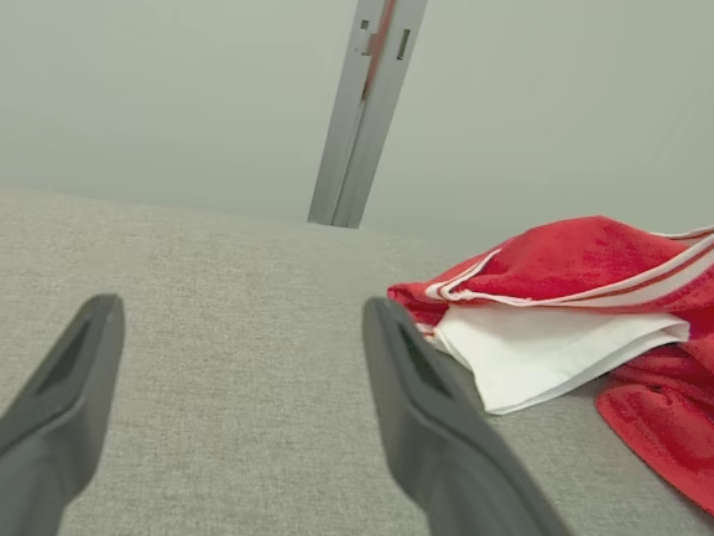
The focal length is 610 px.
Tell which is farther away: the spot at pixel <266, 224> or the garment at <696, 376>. The spot at pixel <266, 224>
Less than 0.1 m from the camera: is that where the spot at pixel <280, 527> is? No
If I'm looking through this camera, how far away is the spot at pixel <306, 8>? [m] 0.704 m
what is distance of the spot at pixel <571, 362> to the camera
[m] 0.348 m
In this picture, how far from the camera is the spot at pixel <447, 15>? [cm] 74.7 cm
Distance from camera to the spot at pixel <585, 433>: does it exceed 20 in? No
